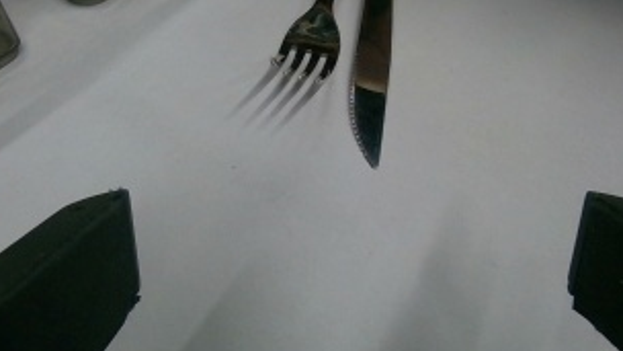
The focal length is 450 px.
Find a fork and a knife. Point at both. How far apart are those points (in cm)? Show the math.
Fork: pixel (312, 37), depth ≈ 18.8 cm
Knife: pixel (369, 89), depth ≈ 17.5 cm
Difference in the image plane ≈ 3.3 cm
Depth difference = 18.8 - 17.5 = 1.3 cm
Distance = sqrt(difference in the image plane^2 + depth difference^2) = sqrt(3.3^2 + 1.3^2) = 3.5 cm
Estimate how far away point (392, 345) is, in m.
0.118
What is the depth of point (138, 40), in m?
0.178
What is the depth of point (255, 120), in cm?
16.0
